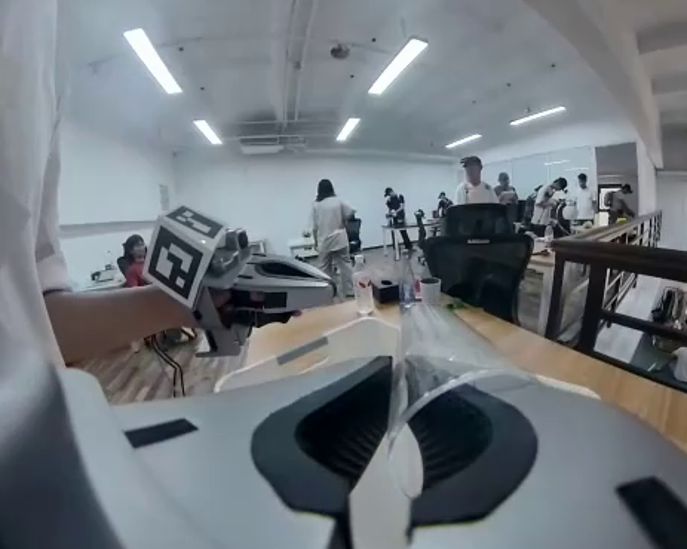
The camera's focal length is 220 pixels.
(1) What is the Euclidean distance between the point at 362,204 and the black chair @ 482,260? Give it in metres. Don't guess: give "N/A" if it isn't shown.
Solution: 5.10 m
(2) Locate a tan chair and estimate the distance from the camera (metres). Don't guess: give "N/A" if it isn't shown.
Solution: N/A
